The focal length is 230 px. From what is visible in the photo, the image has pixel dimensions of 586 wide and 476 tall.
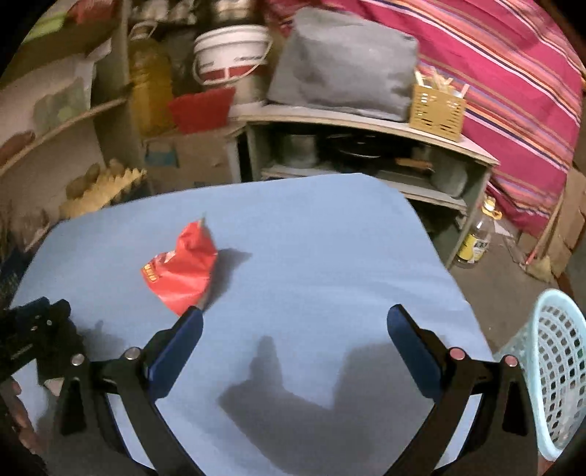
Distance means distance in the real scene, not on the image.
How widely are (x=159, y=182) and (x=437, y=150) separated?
3.074 ft

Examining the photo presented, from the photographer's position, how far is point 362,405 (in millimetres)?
122

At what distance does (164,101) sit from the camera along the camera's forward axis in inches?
24.63

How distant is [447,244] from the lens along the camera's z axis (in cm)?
71.2

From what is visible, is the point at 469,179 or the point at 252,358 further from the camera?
the point at 469,179

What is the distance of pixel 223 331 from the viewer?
170mm

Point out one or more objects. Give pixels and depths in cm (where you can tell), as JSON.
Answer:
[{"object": "pale blue basket", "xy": [557, 370]}, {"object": "red snack wrapper", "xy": [181, 269], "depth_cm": 17.7}]

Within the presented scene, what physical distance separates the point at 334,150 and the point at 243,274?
59.0cm

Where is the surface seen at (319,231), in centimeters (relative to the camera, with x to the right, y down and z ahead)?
(3.0, -1.1, 26.3)

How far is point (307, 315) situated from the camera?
0.601ft

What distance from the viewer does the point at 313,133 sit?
26.79 inches

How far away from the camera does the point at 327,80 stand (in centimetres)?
54.3

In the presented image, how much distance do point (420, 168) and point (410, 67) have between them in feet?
1.28

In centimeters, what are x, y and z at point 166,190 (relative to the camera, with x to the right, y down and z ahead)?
(-42.8, -16.7, 65.4)

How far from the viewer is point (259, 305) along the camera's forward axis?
191 mm

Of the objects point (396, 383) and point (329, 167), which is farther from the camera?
point (329, 167)

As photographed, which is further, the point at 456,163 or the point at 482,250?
the point at 482,250

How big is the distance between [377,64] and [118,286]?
73.7 centimetres
